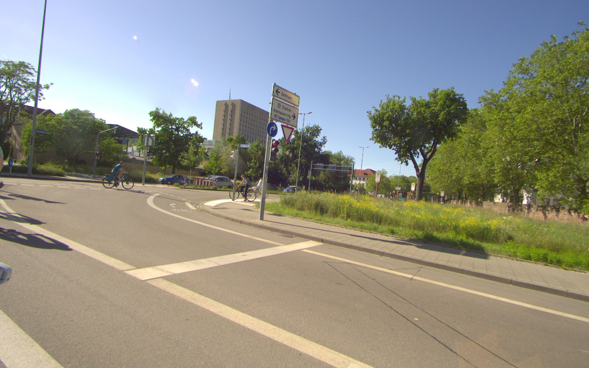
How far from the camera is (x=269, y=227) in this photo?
1085cm

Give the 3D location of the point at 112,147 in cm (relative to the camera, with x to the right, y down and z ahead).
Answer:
(-2739, -646, 4517)

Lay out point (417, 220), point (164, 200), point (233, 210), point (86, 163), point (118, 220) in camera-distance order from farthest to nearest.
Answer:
1. point (86, 163)
2. point (164, 200)
3. point (233, 210)
4. point (417, 220)
5. point (118, 220)

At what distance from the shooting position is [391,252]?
8.73 meters

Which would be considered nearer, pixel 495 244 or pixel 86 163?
pixel 495 244

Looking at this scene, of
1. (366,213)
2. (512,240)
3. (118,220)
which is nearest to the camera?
(118,220)

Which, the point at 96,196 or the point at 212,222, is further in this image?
the point at 96,196

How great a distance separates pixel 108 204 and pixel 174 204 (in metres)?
3.45

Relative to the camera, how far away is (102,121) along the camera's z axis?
139ft

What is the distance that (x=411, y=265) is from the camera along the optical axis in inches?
311

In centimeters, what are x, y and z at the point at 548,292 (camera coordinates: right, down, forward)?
(562, 215, 675)

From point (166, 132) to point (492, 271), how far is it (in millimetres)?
51942

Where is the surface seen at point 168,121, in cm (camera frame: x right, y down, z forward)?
(-2204, -1180, 5230)

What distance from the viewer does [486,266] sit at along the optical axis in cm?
824

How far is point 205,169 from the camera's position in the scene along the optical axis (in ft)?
237

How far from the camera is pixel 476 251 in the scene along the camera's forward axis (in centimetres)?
1000

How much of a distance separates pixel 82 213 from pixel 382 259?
29.6ft

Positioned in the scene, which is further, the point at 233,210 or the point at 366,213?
the point at 233,210

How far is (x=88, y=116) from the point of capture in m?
40.9

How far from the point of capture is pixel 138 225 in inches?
339

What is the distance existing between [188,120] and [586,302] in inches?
2276

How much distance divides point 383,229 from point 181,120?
172 feet

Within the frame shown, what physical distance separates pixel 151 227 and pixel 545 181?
1343 inches
